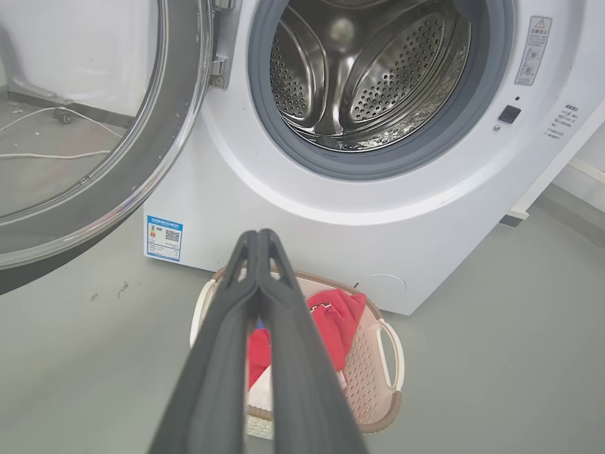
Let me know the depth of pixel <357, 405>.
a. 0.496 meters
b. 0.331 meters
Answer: a.
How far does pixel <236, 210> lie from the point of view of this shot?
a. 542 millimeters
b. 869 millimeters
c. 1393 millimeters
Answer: a.
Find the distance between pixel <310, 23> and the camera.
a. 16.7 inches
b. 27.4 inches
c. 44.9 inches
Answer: b.
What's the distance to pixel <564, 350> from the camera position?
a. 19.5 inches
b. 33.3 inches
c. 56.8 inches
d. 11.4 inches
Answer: b.
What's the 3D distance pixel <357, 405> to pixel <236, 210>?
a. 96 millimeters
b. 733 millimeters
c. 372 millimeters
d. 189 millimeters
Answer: c.
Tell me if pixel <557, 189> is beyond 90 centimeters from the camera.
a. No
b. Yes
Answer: b.
